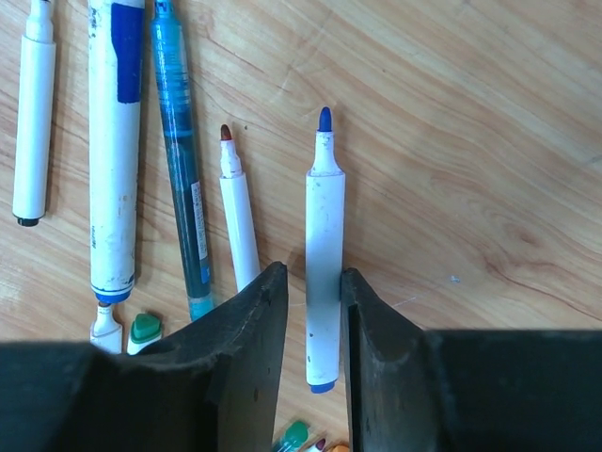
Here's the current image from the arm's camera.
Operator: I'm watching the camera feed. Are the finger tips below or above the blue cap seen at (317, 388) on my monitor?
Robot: above
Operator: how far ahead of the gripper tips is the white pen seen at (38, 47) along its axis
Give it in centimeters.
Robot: 4.2
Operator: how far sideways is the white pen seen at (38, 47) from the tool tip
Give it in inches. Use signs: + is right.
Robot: -3.4
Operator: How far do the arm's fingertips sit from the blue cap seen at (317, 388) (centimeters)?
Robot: 5.1
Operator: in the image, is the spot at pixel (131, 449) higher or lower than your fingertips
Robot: lower
